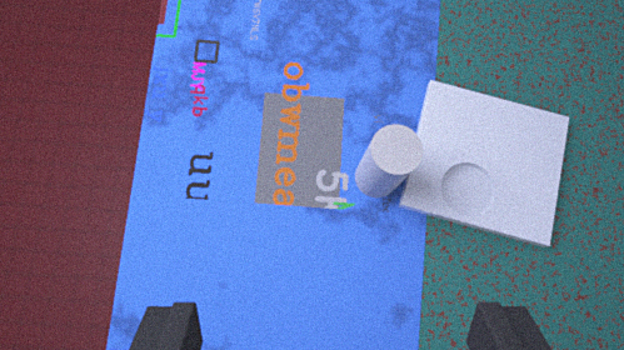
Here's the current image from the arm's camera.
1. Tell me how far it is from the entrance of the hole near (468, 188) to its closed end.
0.6cm
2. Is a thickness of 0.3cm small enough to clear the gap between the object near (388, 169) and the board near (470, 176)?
yes
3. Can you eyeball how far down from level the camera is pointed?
75°
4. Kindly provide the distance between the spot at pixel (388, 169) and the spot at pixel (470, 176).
10.1cm
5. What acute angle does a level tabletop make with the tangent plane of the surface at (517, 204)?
0°
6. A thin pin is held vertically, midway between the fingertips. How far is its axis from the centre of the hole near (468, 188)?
14.4cm
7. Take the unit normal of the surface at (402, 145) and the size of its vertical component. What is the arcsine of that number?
90°
